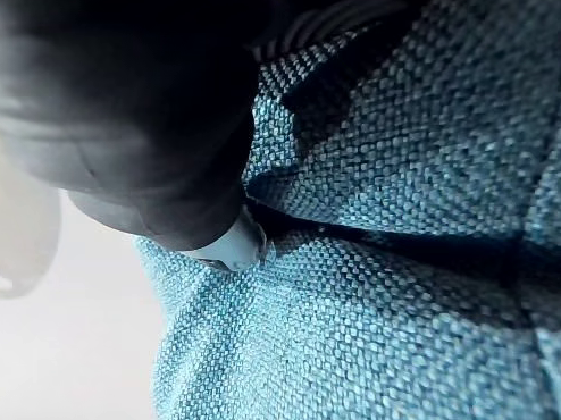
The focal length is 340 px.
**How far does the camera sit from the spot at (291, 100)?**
Roughly 8 cm.

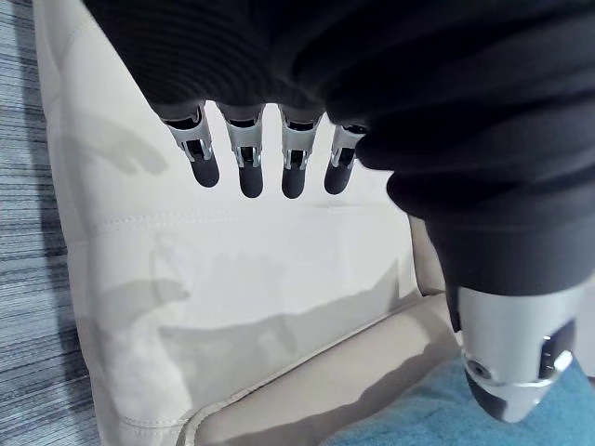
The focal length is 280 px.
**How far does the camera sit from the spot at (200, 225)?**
Roughly 30 cm.

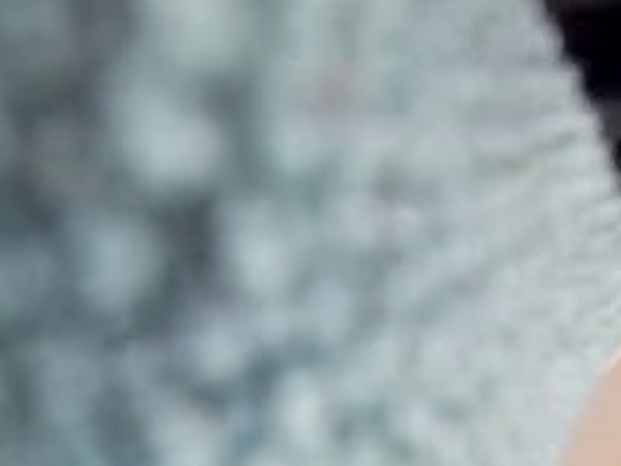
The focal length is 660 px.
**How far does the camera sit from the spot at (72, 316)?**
Roughly 4 cm.

